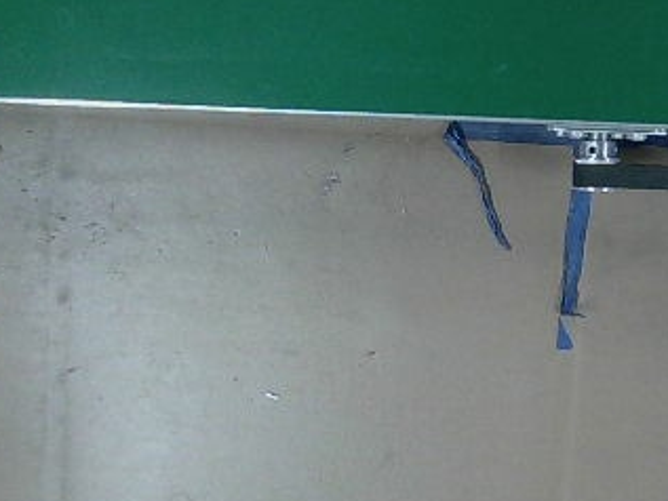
Depth estimate for the point at column 266, row 175, please. [cm] Format: JSON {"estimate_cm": 47.1}
Depth estimate for the point at column 140, row 299, please. [cm] Format: JSON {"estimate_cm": 48.5}
Depth estimate for the point at column 15, row 468, please. [cm] Format: JSON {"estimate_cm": 50.2}
